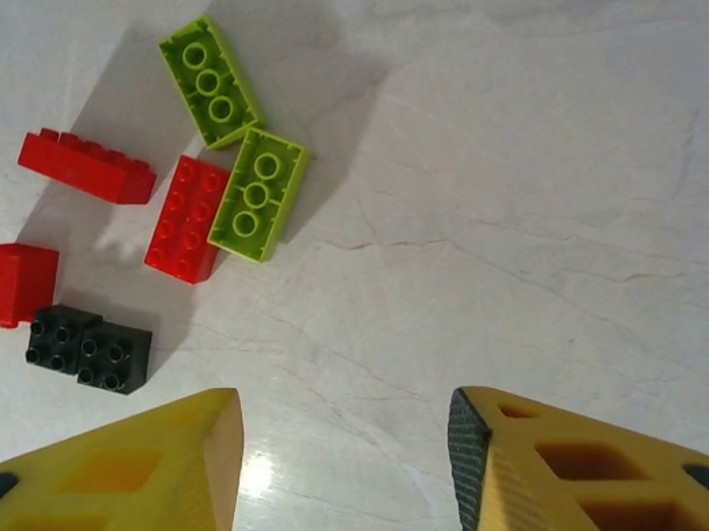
Given the red lego seen at <97, 172>, is the lime green lego seen at <210, 78> down or up from it in the picture? -> Up.
The red lego seen at <97, 172>: which way does the lime green lego seen at <210, 78> have to move to get there, right or left? -> Left.
